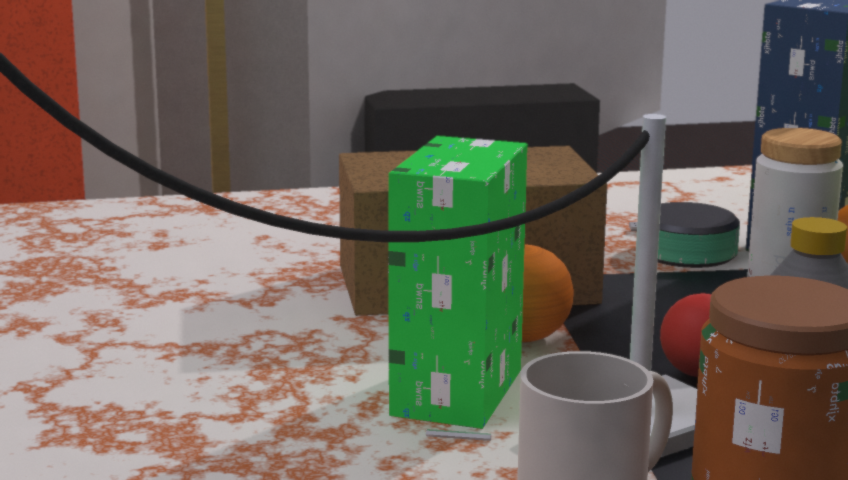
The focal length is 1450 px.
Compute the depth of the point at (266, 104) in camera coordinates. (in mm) ~3668 millimetres
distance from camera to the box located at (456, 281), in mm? ~888 millimetres
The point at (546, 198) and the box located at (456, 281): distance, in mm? ~225 millimetres
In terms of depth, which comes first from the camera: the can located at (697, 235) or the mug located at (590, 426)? The mug
